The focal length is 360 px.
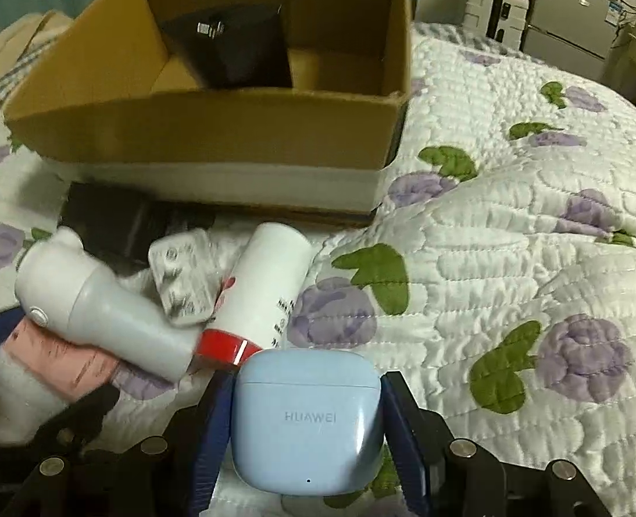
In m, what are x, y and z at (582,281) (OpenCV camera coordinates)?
(0.133, 0.009, 0.145)

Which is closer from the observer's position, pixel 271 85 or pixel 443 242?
pixel 271 85

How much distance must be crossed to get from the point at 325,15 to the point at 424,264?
227mm

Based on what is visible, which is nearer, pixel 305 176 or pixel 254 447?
pixel 254 447

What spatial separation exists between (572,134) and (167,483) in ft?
1.026

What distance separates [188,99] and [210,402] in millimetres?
113

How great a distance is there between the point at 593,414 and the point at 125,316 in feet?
0.664

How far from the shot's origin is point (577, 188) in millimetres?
166

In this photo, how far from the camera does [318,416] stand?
9.4cm

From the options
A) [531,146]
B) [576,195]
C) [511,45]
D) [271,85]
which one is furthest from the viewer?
[511,45]

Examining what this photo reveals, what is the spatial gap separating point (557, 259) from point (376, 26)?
227 mm

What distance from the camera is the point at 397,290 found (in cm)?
17.0

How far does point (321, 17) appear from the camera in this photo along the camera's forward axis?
9.99 inches

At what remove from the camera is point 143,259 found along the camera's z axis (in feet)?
0.623

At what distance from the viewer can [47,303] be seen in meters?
0.134

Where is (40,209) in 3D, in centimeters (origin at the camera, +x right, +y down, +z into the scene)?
(-21.1, -4.2, 21.2)

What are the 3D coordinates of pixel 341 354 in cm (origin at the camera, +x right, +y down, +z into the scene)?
(0.7, 3.0, 10.9)

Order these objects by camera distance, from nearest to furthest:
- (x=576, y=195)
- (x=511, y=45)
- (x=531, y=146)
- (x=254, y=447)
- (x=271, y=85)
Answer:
(x=254, y=447)
(x=271, y=85)
(x=576, y=195)
(x=531, y=146)
(x=511, y=45)

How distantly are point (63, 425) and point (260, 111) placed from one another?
0.497 feet

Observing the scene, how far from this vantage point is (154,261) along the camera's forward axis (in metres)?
0.149

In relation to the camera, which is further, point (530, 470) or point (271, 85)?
point (271, 85)

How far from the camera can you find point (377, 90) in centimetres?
26.7

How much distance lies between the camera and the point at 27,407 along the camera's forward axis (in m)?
0.133
